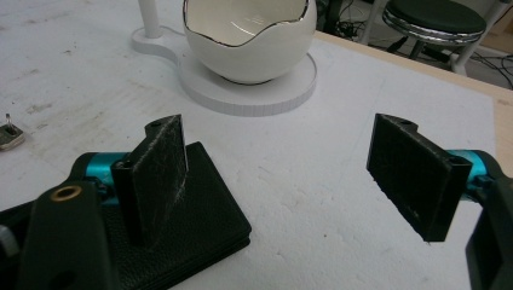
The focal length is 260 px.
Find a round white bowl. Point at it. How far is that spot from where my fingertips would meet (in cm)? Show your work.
Where the fingertips would meet: pixel (277, 160), depth ≈ 11.2 cm
Round white bowl: pixel (271, 38), depth ≈ 22.3 cm
Forward = object depth - fingertip depth = 22.3 - 11.2 = 11.1 cm
Right of the fingertips ≈ 0.4 cm
Down from the fingertips ≈ -9.7 cm
Total distance = √(forward² + right² + down²) = √(11.1² + 0.4² + (-9.7)²) = 14.7 cm
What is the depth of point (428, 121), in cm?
28.6
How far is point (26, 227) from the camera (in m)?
0.06
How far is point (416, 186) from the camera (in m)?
0.08
